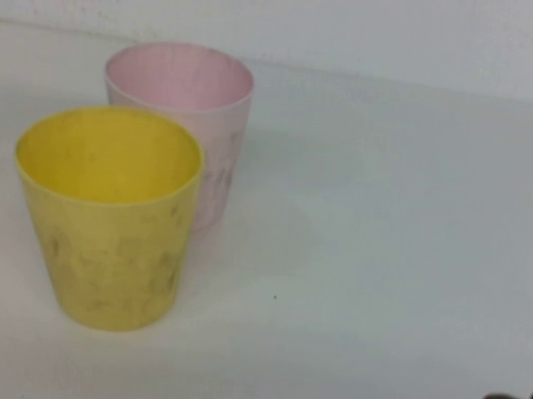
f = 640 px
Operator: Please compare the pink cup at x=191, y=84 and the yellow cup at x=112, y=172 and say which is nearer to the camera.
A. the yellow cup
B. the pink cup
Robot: A
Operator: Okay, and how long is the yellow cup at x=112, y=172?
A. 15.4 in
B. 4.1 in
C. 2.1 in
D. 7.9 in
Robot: B
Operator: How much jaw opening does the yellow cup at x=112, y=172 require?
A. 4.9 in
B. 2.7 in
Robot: B
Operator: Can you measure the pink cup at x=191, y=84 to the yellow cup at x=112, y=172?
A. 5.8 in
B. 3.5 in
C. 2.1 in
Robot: B
